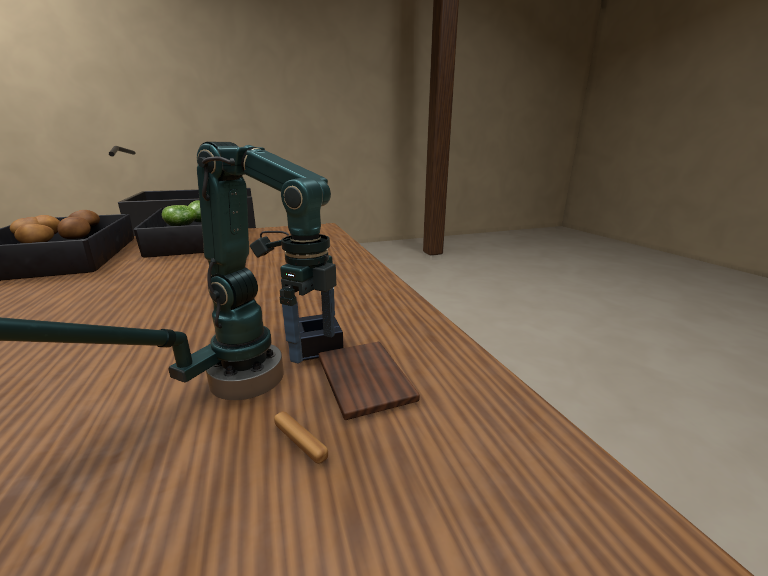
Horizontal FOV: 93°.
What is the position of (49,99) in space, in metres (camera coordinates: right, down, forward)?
(-3.162, -1.782, 3.457)

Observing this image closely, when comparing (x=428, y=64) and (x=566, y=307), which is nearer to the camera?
(x=566, y=307)

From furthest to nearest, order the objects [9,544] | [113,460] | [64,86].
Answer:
[64,86] > [113,460] > [9,544]

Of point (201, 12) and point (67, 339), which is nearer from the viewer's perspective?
point (67, 339)

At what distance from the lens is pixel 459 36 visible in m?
4.521

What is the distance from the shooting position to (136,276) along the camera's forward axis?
1369 mm

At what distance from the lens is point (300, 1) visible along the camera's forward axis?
385.6 cm

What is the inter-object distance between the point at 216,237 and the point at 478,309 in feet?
8.498

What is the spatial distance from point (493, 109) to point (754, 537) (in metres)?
4.997

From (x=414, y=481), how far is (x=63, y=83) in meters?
4.779

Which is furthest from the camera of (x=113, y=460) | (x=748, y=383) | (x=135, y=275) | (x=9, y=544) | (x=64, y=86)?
(x=64, y=86)

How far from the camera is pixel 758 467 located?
4.966 feet

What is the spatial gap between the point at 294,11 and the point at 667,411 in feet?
15.495

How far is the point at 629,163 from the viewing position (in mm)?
4904

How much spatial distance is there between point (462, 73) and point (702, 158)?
2.941 m

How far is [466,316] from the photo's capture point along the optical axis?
2.852 metres

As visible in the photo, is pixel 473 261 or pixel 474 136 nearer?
pixel 473 261

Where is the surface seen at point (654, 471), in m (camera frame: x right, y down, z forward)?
(1.105, 0.750, 1.494)

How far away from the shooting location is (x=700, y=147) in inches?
162.24

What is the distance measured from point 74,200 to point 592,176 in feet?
21.562

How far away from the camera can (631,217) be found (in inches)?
195.58

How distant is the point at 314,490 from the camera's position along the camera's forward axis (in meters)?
0.520

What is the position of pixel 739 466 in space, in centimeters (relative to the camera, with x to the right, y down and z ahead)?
(147.6, 74.1, 151.8)
